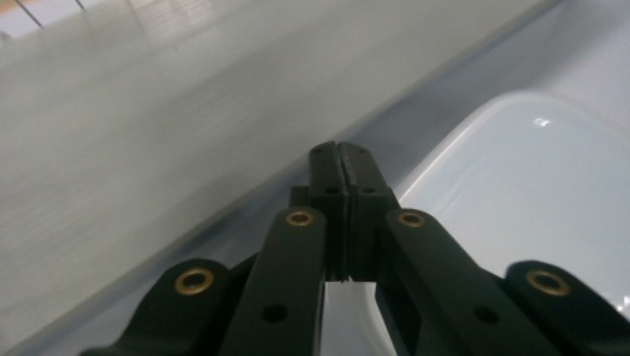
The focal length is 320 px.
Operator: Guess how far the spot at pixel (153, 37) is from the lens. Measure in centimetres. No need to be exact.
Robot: 18 cm
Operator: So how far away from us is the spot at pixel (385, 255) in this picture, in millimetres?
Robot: 79 mm
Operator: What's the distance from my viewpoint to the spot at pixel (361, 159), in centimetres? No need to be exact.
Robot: 11 cm
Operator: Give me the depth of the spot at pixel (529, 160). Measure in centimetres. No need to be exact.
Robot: 18 cm
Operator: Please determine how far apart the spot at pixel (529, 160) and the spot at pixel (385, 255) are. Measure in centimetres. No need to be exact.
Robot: 14 cm
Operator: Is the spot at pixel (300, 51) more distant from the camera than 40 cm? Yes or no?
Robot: no
